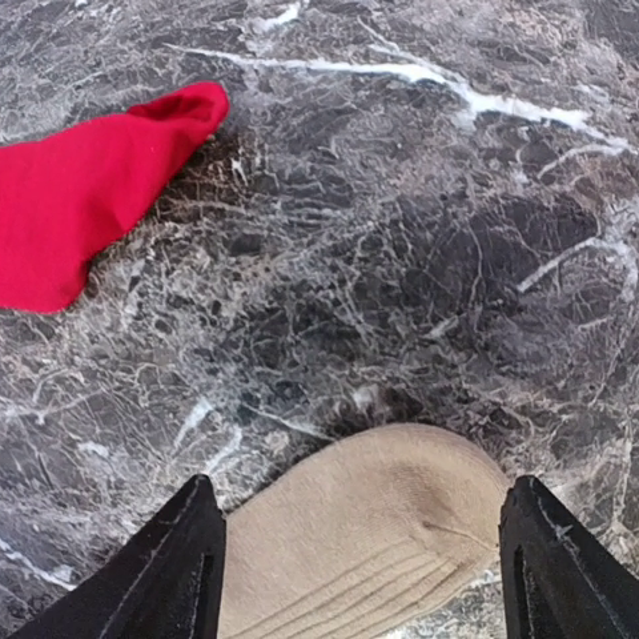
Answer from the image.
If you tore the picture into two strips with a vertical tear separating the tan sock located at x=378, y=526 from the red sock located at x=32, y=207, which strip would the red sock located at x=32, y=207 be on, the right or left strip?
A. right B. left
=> B. left
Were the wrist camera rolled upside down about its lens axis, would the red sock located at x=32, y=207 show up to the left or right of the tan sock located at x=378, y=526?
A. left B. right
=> B. right
